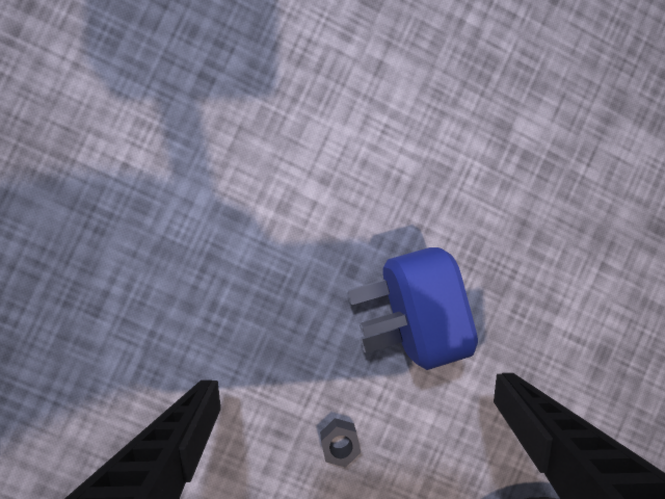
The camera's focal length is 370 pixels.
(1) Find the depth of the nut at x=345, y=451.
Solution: 16.6 cm from the camera.
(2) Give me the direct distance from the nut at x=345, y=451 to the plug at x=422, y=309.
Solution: My estimate is 7.9 cm.
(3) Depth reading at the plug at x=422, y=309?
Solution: Its depth is about 13.8 cm.
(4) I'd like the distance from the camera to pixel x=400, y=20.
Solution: 17.1 cm from the camera.
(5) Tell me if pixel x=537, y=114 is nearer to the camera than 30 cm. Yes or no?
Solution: Yes
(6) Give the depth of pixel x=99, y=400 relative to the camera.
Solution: Maybe 16.1 cm.
